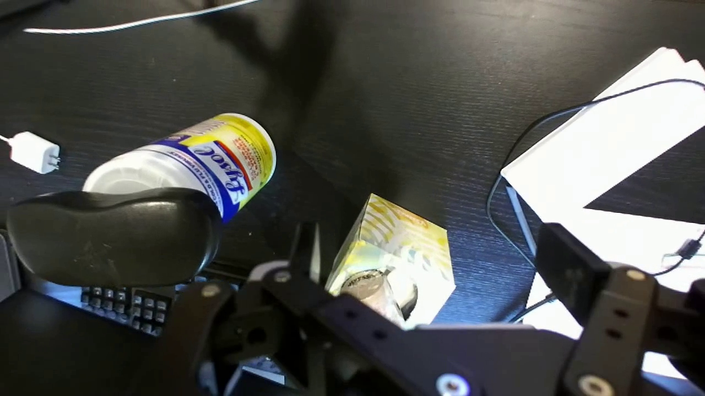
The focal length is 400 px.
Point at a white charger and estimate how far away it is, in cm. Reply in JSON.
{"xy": [36, 153], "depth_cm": 55.0}
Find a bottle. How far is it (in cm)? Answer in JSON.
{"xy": [227, 159], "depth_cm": 38.7}
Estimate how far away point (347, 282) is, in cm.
42.1
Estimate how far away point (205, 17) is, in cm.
47.6
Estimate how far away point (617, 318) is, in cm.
9.2
